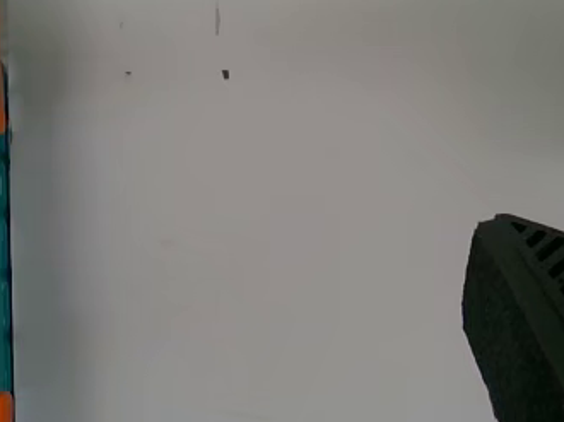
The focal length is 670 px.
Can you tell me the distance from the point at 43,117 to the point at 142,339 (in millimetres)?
142

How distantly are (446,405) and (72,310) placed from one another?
0.686 feet

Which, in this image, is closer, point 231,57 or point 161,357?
point 161,357

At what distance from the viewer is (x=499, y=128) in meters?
0.40

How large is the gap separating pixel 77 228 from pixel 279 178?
117 mm

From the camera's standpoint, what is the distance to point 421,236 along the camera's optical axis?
385 millimetres

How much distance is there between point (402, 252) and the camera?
0.38 meters

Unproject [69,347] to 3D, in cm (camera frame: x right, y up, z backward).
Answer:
(-11.4, -7.3, -36.0)

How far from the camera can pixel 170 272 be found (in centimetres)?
37.1

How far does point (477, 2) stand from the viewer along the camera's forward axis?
0.42 m

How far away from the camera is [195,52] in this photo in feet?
1.31

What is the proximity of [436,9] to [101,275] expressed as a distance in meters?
0.26

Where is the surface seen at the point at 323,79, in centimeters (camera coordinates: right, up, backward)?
(2.5, 8.0, -40.1)

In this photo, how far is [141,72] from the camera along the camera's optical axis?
395mm

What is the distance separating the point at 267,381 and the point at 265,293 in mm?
47

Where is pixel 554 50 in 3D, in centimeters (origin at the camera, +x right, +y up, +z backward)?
(17.1, 10.1, -41.6)

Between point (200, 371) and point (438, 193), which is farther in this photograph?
point (438, 193)

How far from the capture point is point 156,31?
0.40 meters

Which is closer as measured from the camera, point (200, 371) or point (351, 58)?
point (200, 371)

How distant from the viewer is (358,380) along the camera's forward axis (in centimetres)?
36.6

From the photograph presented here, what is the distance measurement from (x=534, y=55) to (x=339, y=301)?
0.20m
